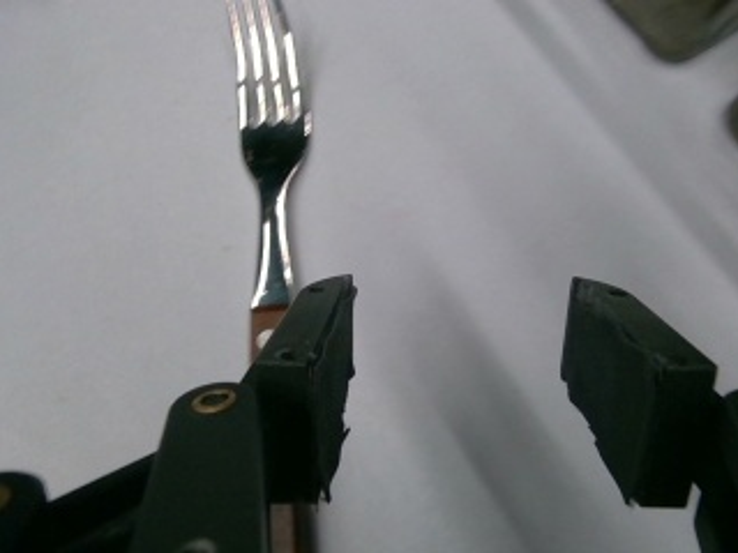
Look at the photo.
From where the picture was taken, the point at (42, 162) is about 19cm away.
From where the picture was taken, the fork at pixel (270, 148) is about 17cm away.
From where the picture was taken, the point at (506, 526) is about 13cm away.
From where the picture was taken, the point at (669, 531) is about 12cm away.
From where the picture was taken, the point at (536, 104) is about 16cm away.
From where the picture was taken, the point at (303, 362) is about 7cm away.
